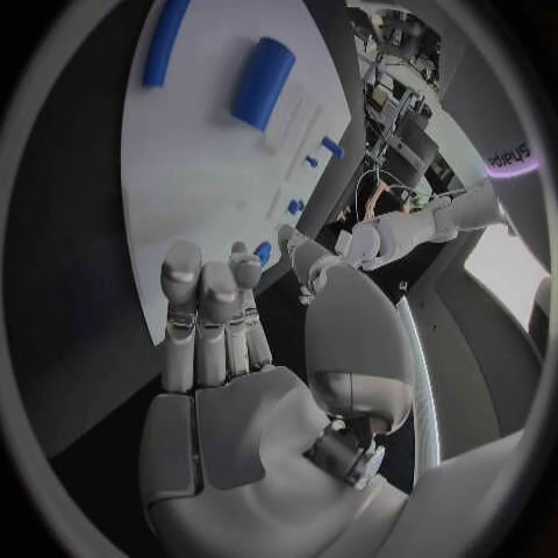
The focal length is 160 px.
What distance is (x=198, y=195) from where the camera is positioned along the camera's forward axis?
0.132 meters

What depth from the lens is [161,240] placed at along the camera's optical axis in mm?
125

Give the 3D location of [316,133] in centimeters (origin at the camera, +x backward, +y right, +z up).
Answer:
(-20.1, 6.7, 18.3)

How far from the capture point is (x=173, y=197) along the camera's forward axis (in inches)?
4.44

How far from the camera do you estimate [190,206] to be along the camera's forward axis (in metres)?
0.132

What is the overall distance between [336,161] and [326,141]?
0.160m

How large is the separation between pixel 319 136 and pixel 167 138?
0.747ft

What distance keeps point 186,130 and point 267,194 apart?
15.2cm

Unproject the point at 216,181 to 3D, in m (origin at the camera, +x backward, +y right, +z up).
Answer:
(-0.140, -0.058, 0.077)

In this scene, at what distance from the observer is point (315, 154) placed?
0.242m

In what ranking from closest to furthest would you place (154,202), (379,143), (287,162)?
(154,202) → (287,162) → (379,143)

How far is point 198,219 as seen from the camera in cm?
15.0

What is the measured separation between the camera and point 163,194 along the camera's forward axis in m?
0.104

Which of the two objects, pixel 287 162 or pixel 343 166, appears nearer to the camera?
pixel 287 162

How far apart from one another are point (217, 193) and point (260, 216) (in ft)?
0.359

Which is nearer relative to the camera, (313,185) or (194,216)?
(194,216)

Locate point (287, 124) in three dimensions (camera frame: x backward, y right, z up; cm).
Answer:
(-15.5, 1.6, 14.9)

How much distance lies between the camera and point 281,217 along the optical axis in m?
0.315

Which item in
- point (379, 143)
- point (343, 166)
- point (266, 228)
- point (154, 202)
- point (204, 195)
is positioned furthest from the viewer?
point (379, 143)

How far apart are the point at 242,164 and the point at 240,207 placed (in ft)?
0.170

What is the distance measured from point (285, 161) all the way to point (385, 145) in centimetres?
133.3

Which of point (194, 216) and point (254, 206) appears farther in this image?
point (254, 206)

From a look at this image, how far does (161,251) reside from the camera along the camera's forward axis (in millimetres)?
132
